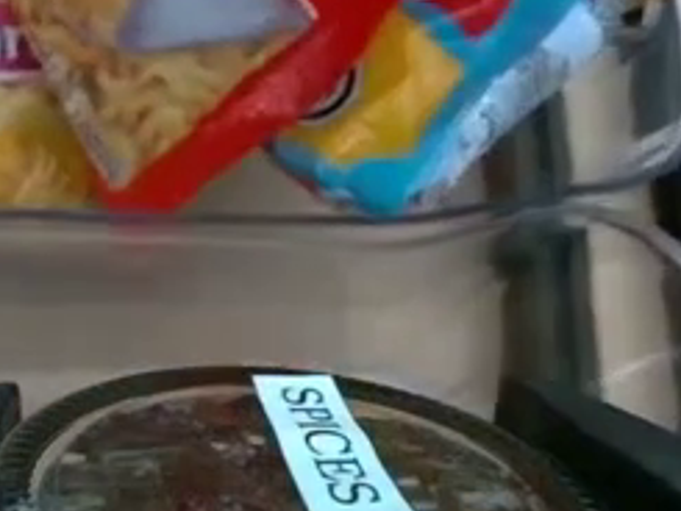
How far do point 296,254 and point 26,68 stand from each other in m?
0.110

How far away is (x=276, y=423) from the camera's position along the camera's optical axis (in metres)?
0.095

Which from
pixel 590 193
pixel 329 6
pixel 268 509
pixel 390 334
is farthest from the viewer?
pixel 590 193

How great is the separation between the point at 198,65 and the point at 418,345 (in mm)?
127

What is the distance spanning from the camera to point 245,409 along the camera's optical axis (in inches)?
3.81

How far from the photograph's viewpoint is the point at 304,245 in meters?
0.276

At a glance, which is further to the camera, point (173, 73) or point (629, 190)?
point (629, 190)

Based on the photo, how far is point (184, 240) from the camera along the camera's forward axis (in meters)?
0.268

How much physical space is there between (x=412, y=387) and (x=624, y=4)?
12.1cm

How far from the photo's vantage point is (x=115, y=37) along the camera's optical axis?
0.173 metres

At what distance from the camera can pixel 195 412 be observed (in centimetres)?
9.5

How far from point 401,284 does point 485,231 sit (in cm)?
3.2

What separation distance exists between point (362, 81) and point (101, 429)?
0.113 meters

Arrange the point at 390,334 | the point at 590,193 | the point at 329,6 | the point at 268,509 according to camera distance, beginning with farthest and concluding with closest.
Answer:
the point at 590,193
the point at 390,334
the point at 329,6
the point at 268,509

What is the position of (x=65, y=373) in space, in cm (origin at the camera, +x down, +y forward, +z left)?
(3.3, 24.7, 7.7)

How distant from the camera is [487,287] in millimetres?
285

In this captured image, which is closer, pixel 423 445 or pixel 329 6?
pixel 423 445

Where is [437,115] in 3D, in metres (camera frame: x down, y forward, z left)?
(-0.028, 0.186, -0.018)

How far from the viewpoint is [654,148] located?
30.9 cm

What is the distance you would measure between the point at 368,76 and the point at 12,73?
0.074m

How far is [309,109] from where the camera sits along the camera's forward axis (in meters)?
0.189

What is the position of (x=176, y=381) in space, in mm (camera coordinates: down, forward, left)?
(14, 100, 18)
